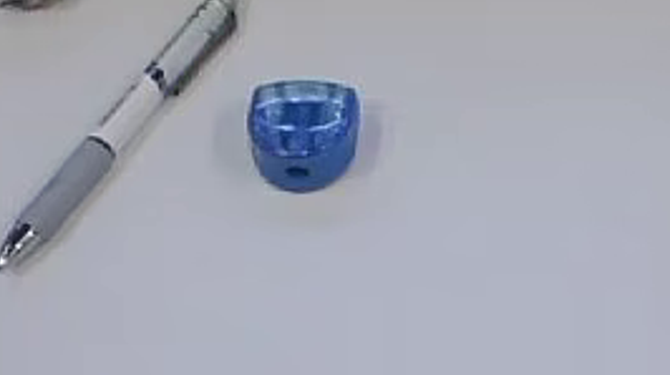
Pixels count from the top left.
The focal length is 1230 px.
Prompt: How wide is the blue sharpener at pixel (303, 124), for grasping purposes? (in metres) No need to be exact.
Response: 0.04m, roughly.

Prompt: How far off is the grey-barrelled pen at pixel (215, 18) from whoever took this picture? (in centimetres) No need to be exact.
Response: 47cm.

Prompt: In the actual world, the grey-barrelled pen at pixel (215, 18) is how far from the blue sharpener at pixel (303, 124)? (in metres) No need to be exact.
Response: roughly 0.07m

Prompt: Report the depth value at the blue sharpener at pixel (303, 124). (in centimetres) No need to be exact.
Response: Depth: 42cm.

